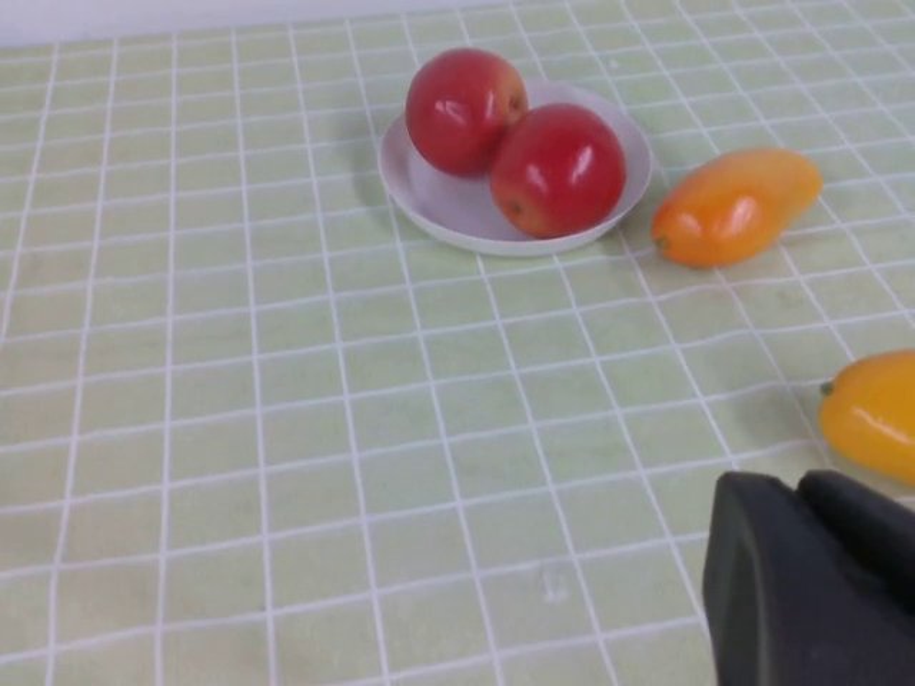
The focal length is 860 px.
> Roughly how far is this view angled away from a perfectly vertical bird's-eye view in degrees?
42°.
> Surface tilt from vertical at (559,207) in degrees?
10°.
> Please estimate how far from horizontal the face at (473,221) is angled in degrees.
1°.
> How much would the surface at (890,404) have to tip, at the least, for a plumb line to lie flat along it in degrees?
61°.
